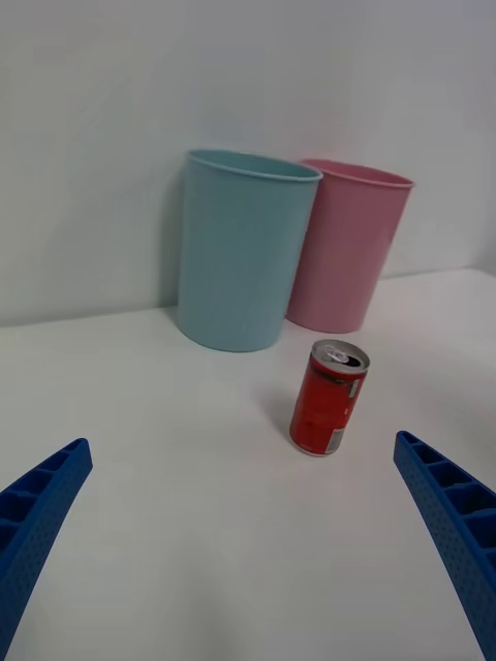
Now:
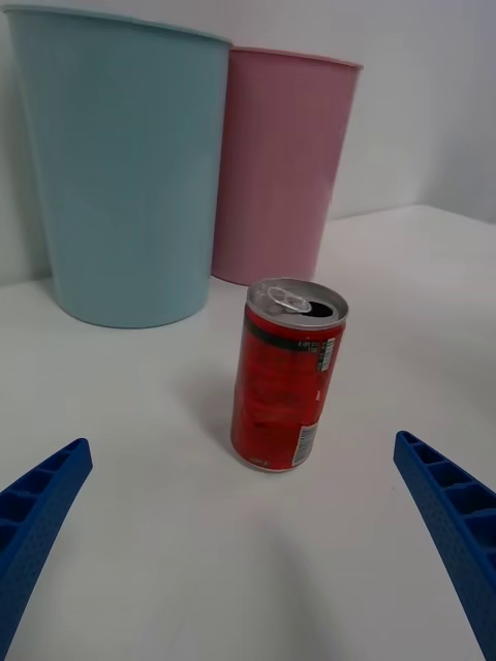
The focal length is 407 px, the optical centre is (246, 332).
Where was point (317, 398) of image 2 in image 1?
[345, 413]
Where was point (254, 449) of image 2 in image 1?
[303, 439]
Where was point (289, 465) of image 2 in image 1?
[324, 452]
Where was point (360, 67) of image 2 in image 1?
[412, 186]
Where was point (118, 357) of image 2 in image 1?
[219, 370]
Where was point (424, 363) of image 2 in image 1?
[432, 405]
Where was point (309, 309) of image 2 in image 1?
[347, 360]
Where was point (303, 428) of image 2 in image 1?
[334, 430]
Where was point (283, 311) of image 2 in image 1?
[331, 360]
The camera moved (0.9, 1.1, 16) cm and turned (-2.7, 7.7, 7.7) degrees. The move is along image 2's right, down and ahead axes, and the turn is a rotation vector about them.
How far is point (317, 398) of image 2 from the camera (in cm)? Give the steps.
Match in image 1: (345, 413)
Lens distortion: small
Corrected for the turn = (345, 413) rotated by (2.7, -7.7, -7.7) degrees = (296, 382)
Disparity in x = 296 − 317 = -21 px
Pixels from centre = 296 − 246 = 50 px
Depth = (focal length × move right − pixels from centre × move ahead) ÷ disparity = (407 × 0.9 − 50 × 16) ÷ (-21) = (366.3 − 800) ÷ (-21) = -433.7 ÷ (-21) = 20.7 cm
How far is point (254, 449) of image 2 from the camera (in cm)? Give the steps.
Match in image 1: (303, 439)
Lens distortion: small
Corrected for the turn = (303, 439) rotated by (2.7, -7.7, -7.7) degrees = (260, 413)
Disparity in y = 413 − 449 = -36 px
Pixels from centre = 413 − 332 = 81 px
Depth = (focal length × move down − pixels from centre × move ahead) ÷ disparity = (407 × 1.1 − 81 × 16) ÷ (-36) = (447.7 − 1296) ÷ (-36) = -848.3 ÷ (-36) = 23.6 cm
